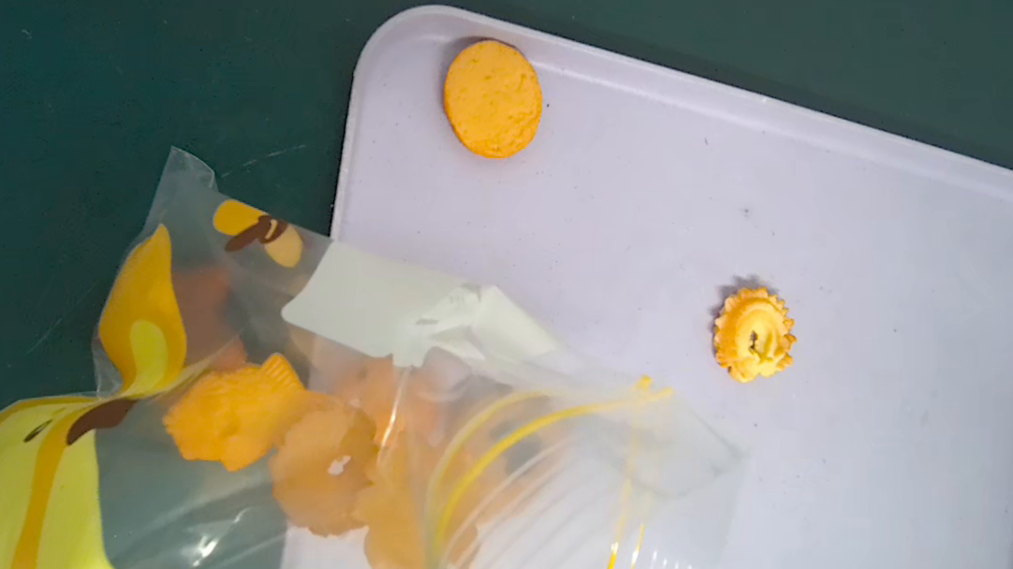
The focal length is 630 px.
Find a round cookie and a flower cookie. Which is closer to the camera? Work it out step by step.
Round cookie: at (491, 98), depth ~ 25.2 cm
Flower cookie: at (754, 332), depth ~ 28.6 cm
Comparison: 25.2 < 28.6
Closer: round cookie
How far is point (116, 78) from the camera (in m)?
0.228
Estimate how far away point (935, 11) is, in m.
0.314
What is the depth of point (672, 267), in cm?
28.0
